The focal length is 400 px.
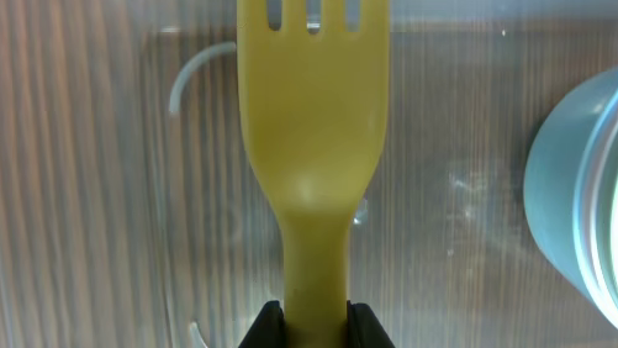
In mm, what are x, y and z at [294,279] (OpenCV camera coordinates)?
(-3, 23, 89)

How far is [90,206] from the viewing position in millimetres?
165

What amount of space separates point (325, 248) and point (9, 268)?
0.483 feet

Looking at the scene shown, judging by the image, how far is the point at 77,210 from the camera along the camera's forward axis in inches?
6.48

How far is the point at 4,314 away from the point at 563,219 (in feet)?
0.726

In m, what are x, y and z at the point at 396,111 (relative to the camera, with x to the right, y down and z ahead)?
(0.038, -0.027, 0.171)

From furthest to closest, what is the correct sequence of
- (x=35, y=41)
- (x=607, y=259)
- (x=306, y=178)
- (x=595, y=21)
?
(x=595, y=21), (x=35, y=41), (x=607, y=259), (x=306, y=178)

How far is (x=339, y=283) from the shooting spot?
0.293ft

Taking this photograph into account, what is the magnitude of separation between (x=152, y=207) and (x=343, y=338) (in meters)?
0.110

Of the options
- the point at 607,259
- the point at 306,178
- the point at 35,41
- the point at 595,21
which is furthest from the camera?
the point at 595,21

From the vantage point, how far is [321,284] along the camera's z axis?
0.288ft

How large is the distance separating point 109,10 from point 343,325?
14.5 cm

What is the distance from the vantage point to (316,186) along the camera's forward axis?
0.091 meters

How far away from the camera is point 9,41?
0.153 metres

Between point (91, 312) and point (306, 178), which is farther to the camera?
point (91, 312)

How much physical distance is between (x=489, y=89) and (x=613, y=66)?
6.3 cm

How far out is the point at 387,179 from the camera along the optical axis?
17.6 centimetres

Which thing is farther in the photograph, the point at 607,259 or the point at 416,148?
the point at 416,148

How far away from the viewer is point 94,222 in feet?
0.545

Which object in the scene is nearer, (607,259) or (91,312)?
(607,259)

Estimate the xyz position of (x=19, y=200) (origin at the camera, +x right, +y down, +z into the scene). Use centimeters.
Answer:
(-11.5, 1.1, 16.2)

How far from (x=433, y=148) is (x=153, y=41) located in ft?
0.408

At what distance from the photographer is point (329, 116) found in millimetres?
92
